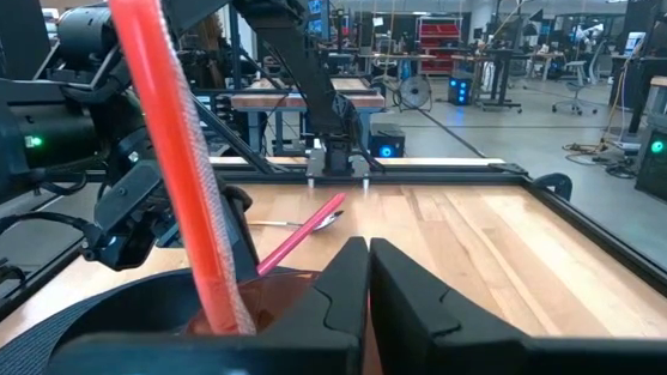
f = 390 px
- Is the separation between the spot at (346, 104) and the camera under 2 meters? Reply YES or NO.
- YES
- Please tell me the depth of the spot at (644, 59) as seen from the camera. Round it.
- 318 centimeters
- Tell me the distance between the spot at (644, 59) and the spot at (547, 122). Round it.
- 130 centimeters
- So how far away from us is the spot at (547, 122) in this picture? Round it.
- 444 centimeters
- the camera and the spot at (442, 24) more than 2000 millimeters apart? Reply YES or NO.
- YES
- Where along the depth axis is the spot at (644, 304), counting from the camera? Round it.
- 42 centimeters
